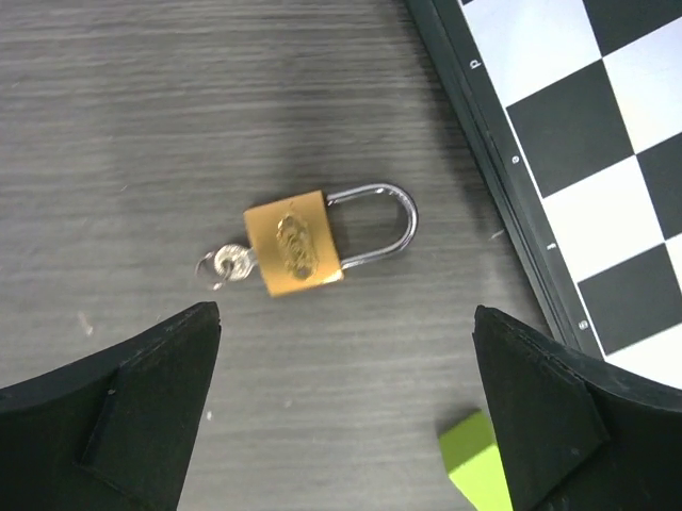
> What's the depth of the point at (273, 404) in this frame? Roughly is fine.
About 21 cm.
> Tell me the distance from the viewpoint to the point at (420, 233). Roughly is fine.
About 19 cm.
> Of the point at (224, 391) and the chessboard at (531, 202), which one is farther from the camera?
The point at (224, 391).
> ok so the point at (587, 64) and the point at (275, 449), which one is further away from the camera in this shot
The point at (275, 449).
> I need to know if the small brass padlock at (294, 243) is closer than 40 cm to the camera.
Yes.
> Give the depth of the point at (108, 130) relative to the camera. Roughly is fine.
About 18 cm.
